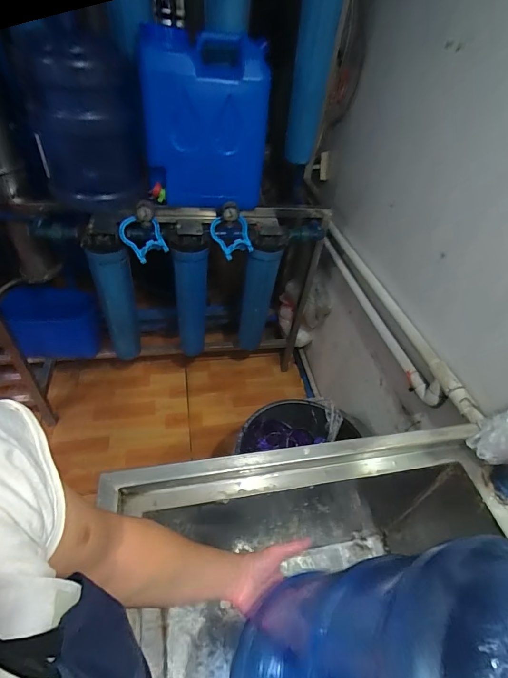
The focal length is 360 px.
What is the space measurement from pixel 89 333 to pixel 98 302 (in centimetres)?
13.1

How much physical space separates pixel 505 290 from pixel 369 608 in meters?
0.639

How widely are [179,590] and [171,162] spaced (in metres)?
0.957

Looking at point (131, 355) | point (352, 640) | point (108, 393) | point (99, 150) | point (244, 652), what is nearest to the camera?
point (352, 640)

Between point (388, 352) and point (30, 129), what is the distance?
1.095m

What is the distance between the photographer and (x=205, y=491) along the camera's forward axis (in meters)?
0.516

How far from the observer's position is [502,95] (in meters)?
0.719

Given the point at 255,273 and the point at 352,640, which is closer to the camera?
the point at 352,640

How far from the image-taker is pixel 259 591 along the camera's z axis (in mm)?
501

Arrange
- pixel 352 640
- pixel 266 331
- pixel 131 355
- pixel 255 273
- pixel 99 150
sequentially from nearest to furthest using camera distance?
1. pixel 352 640
2. pixel 99 150
3. pixel 255 273
4. pixel 131 355
5. pixel 266 331

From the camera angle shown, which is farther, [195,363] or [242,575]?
[195,363]

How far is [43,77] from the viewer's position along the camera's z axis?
791mm

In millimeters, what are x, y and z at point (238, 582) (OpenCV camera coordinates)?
(-21, 328, 480)

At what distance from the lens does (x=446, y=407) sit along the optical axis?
2.978ft

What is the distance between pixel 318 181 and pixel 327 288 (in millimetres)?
407

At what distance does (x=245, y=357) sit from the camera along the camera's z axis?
1822mm

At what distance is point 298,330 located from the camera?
1.634 m

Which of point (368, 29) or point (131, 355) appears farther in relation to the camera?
point (131, 355)

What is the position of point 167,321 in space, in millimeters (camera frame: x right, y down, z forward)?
(-400, -82, 1644)

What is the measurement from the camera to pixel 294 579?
0.505m

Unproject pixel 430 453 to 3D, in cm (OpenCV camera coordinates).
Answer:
(29.6, 19.3, 59.9)

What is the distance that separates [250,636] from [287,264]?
1.271m

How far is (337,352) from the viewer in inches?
55.52
